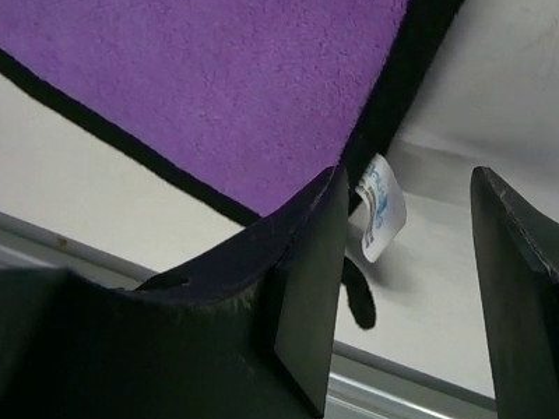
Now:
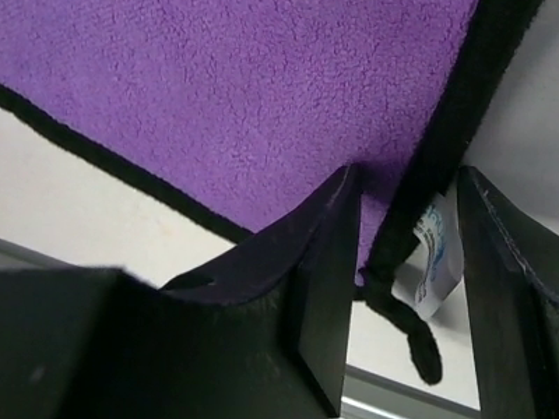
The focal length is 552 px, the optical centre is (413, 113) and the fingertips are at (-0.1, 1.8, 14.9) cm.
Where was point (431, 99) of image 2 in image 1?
[375, 68]
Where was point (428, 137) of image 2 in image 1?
[372, 102]
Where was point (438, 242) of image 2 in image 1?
[378, 199]
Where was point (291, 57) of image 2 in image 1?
[259, 28]
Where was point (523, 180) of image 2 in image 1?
[450, 140]
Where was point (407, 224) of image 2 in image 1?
[350, 183]
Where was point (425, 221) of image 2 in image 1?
[366, 180]
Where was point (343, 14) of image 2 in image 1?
out of view
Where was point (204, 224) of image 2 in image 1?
[169, 178]
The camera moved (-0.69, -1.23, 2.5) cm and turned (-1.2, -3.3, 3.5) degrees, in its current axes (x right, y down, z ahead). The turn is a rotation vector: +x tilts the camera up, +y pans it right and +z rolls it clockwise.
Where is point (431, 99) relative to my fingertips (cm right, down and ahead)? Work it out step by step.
Match in image 1: (375, 68)
Lens distortion: small
Without the rotation = (375, 68) rotated by (1.2, 3.3, -3.5) degrees = (404, 58)
Parallax in y = 58 − 99 = -41 px
Pixels from centre = 58 − 113 = -55 px
Depth = (focal length × move down − pixels from centre × move ahead) ÷ parallax = (552 × (-1.23) − (-55) × 2.5) ÷ (-41) = (-678.96 − (-137.5)) ÷ (-41) = -541.46 ÷ (-41) = 13.2 cm
Right of the camera = (x − centre x) × depth ÷ focal length = (431 − 413) × 13.2 ÷ 552 = 0.4 cm
Down from the camera = (y − centre y) × depth ÷ focal length = (99 − 113) × 13.2 ÷ 552 = -0.3 cm
From the fingertips = (right, down, depth) − fingertips = (0.4, -0.3, 13.2) − (-0.1, 1.8, 14.9) = (0.5, -2.1, -1.7) cm
Between the fingers? no
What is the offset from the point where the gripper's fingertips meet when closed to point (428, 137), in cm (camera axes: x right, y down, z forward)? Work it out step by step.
Match in image 1: (372, 102)
Lens distortion: small
Without the rotation = (372, 102) rotated by (1.2, 3.3, -3.5) degrees = (403, 92)
Parallax in y = 92 − 137 = -45 px
Pixels from centre = 92 − 113 = -21 px
Depth = (focal length × move down − pixels from centre × move ahead) ÷ parallax = (552 × (-1.23) − (-21) × 2.5) ÷ (-45) = (-678.96 − (-52.5)) ÷ (-45) = -626.46 ÷ (-45) = 13.9 cm
Right of the camera = (x − centre x) × depth ÷ focal length = (428 − 413) × 13.9 ÷ 552 = 0.4 cm
Down from the camera = (y − centre y) × depth ÷ focal length = (137 − 113) × 13.9 ÷ 552 = 0.6 cm
From the fingertips = (right, down, depth) − fingertips = (0.4, 0.6, 13.9) − (-0.1, 1.8, 14.9) = (0.5, -1.2, -1.0) cm
Between the fingers? maybe
